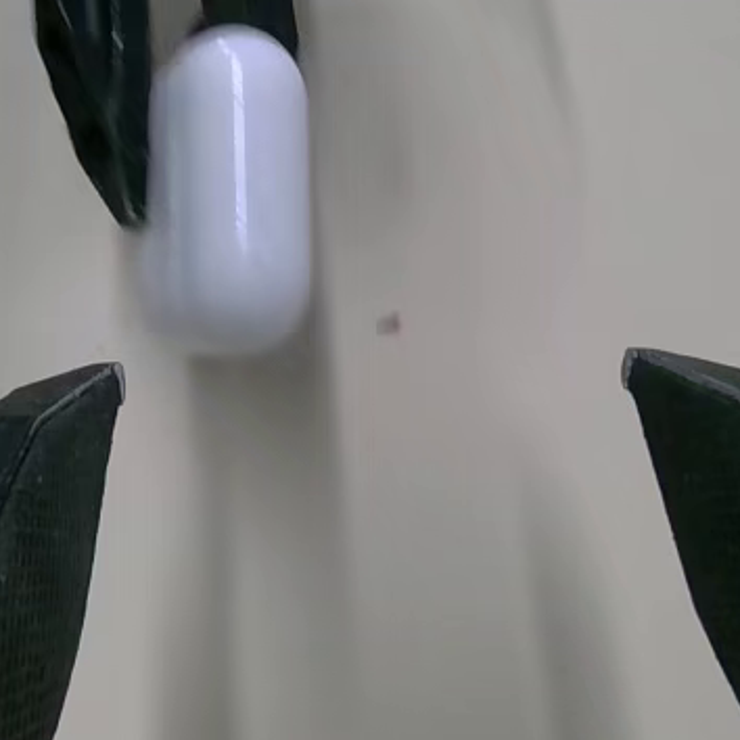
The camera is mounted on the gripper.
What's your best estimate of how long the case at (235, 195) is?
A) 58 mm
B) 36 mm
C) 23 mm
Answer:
A
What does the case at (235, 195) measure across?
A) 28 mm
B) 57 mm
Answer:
A
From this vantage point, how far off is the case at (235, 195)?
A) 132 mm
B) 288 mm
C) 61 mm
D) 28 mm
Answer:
A
